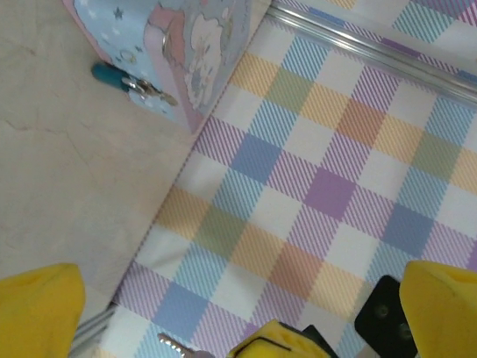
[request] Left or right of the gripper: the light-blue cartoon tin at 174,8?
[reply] Left for the light-blue cartoon tin at 174,8.
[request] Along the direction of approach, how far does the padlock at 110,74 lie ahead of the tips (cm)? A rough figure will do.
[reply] Something like 20 centimeters.
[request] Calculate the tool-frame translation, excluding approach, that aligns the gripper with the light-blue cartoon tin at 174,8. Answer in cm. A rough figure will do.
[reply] Go 4 centimeters to the left and 6 centimeters up.
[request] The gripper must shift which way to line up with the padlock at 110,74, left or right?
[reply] Easy: left.
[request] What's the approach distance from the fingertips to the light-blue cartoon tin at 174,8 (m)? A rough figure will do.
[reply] 0.14 meters along the approach axis.
